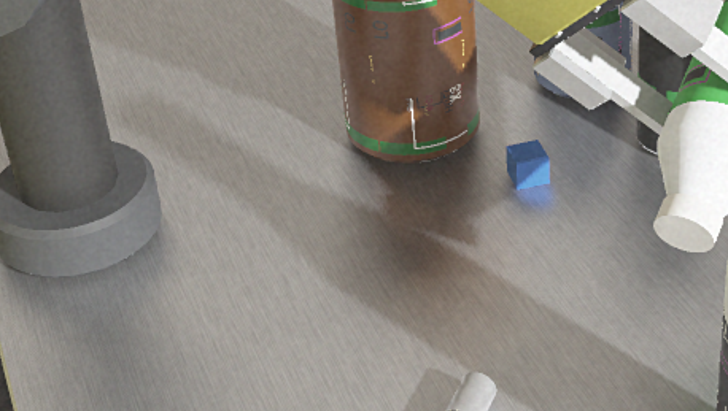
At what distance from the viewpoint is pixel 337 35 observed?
2.968 feet

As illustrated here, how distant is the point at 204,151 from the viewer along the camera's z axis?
37.88 inches

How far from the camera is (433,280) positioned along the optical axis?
2.737 feet

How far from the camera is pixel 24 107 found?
0.82 meters

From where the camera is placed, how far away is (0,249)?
873 mm

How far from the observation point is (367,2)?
86.1 centimetres

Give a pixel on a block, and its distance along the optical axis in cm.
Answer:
[528,164], 88.7 cm

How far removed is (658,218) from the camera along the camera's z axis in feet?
2.28

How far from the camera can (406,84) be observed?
889 mm
